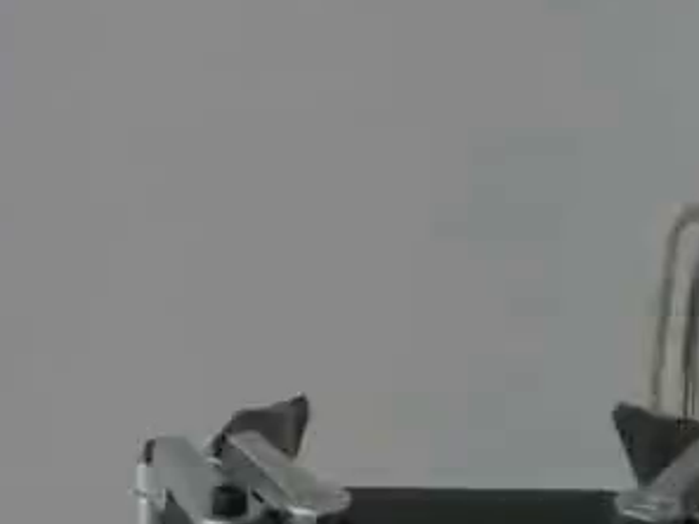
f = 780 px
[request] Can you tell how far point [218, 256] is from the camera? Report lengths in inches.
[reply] about 23.3 inches
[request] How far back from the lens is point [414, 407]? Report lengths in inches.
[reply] about 23.1 inches
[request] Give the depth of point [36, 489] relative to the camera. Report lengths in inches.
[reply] about 24.2 inches
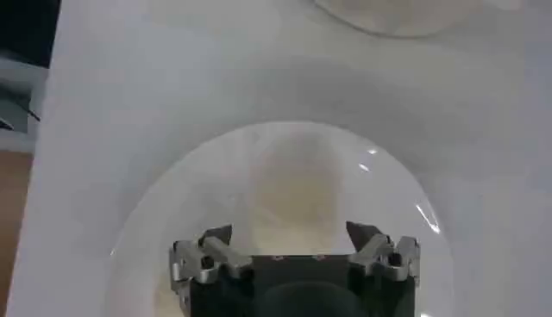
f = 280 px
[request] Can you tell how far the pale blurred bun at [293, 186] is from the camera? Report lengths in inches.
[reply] about 10.3 inches
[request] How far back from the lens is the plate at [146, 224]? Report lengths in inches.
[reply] about 9.4 inches
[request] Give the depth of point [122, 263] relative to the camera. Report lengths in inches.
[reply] about 9.3 inches
